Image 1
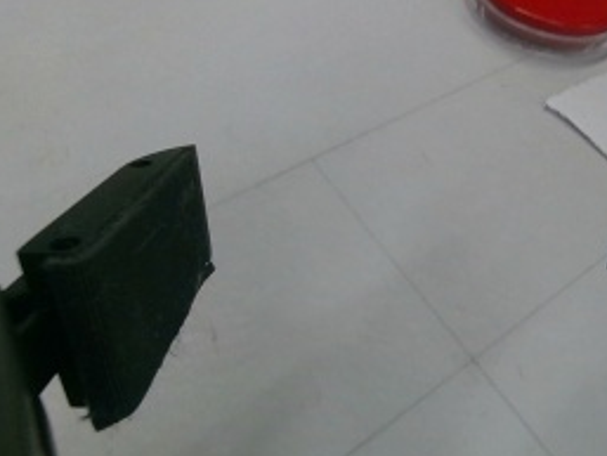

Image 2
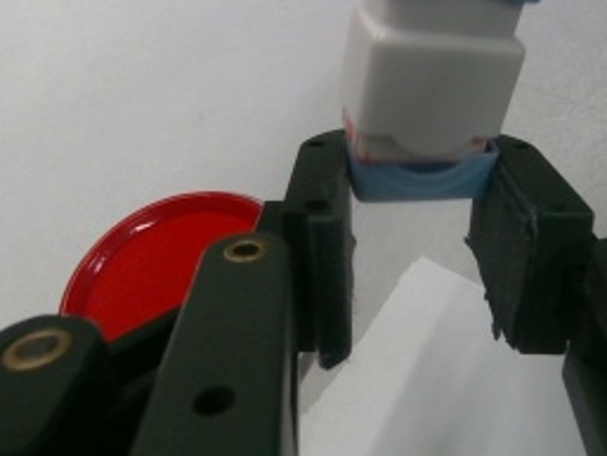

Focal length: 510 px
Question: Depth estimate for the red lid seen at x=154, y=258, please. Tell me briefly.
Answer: Depth: 17.8 cm.

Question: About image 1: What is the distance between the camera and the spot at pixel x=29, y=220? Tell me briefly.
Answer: Somewhere near 18.1 cm.

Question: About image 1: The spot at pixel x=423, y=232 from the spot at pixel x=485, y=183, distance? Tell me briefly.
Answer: About 3.5 cm, straight-line.

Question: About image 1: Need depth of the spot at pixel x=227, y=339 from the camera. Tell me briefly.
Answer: Estimated at 15.8 cm.

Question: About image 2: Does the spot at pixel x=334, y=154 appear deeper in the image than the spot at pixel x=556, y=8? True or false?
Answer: False

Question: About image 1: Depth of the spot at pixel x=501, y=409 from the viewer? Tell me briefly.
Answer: Looks like 14.4 cm.

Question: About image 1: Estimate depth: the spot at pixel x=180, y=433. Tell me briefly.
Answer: Maybe 14.5 cm.

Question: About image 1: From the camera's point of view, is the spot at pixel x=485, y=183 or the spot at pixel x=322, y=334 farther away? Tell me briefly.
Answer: The spot at pixel x=485, y=183 lies farther out.

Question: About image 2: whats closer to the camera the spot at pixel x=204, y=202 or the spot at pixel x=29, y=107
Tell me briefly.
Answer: The spot at pixel x=204, y=202 is in front.

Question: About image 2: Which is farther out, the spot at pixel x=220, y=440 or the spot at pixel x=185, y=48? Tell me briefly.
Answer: The spot at pixel x=185, y=48 sits farther back.

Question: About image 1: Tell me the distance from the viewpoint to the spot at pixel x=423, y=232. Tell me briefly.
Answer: About 17.7 cm.

